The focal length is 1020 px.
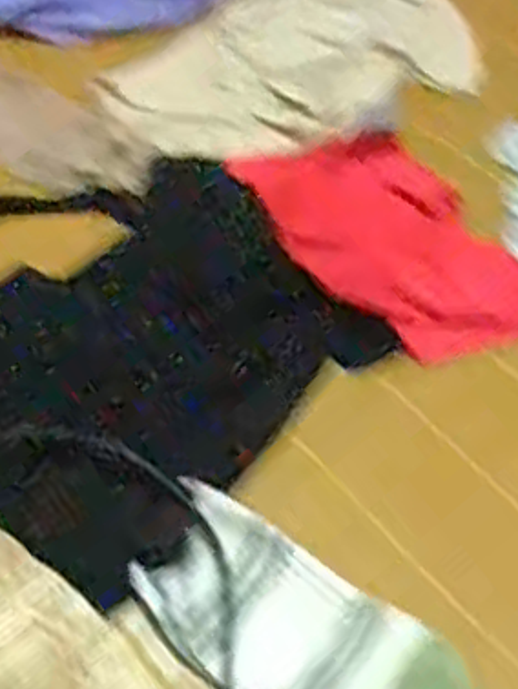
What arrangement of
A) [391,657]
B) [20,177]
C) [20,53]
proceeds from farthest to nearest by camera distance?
[20,53], [20,177], [391,657]

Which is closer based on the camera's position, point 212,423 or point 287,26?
point 212,423

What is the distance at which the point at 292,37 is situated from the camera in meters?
0.759

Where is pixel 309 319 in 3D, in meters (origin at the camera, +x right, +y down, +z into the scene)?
(0.030, -0.015, 0.613)

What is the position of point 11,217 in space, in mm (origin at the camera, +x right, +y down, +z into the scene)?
(-160, -83, 664)

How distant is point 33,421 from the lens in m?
0.589

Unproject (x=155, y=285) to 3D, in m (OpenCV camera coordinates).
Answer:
(-0.063, -0.037, 0.623)

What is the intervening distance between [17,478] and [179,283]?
14.6cm

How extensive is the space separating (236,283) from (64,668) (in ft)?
0.771

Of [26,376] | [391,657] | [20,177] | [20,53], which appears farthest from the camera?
[20,53]

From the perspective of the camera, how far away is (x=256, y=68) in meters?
0.758

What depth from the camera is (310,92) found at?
2.391ft

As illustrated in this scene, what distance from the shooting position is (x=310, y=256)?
2.051 feet

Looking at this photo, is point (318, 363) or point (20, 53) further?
point (20, 53)

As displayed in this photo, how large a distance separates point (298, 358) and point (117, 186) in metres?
0.171

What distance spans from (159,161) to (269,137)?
0.253 ft

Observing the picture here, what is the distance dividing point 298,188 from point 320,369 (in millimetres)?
127

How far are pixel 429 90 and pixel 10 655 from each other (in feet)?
1.556

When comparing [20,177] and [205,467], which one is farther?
[20,177]

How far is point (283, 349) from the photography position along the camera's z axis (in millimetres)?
609

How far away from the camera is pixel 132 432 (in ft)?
1.959

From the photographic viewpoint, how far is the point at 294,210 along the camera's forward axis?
0.645 meters

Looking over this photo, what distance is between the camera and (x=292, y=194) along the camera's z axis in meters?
0.654
